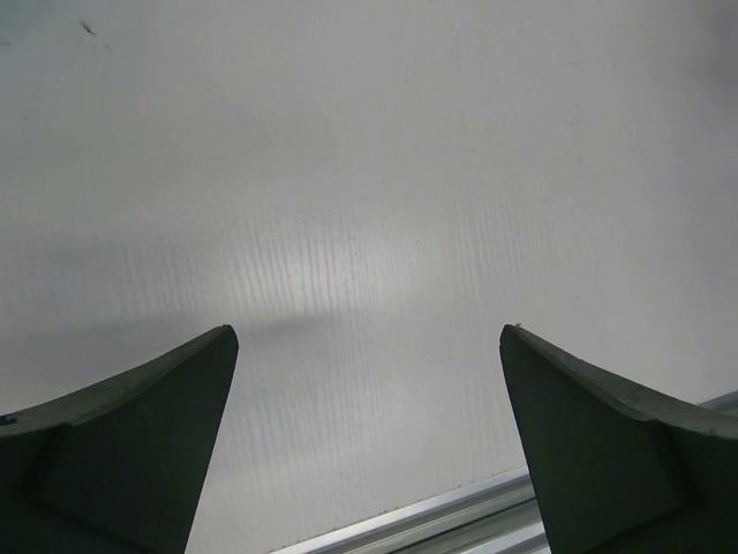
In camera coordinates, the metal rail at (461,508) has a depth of 28.4 cm.
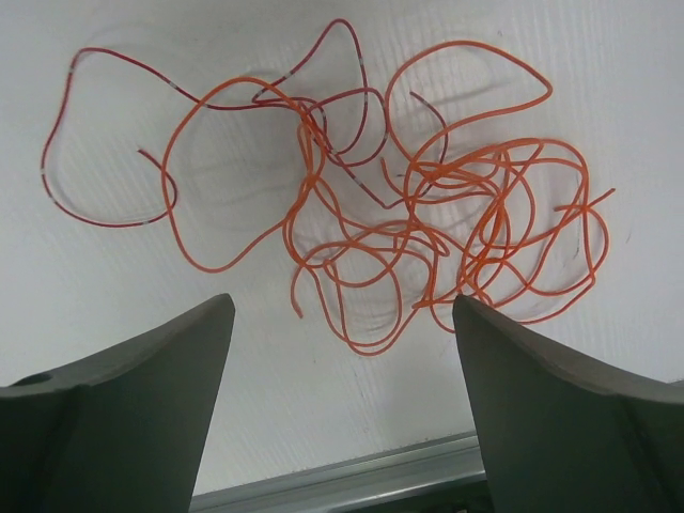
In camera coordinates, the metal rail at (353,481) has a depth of 30.0 cm.
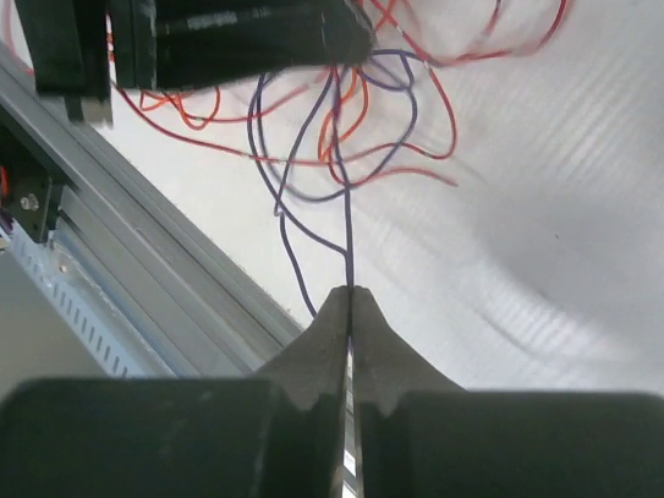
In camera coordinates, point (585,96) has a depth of 17.1 cm.
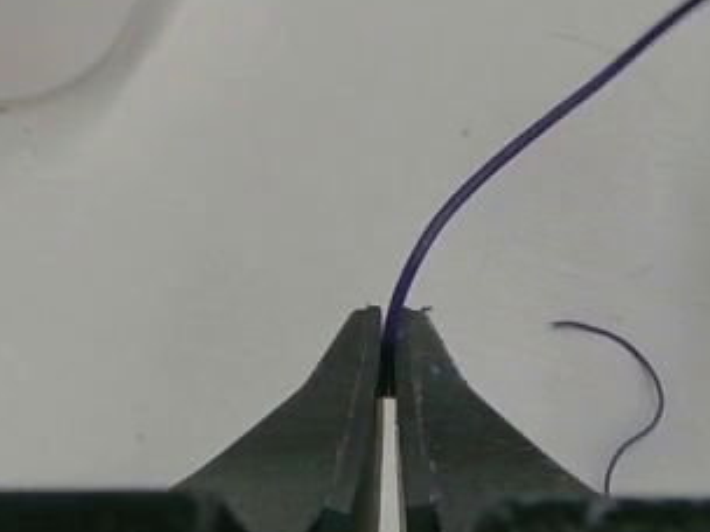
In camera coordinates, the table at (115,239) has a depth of 43.4 cm.
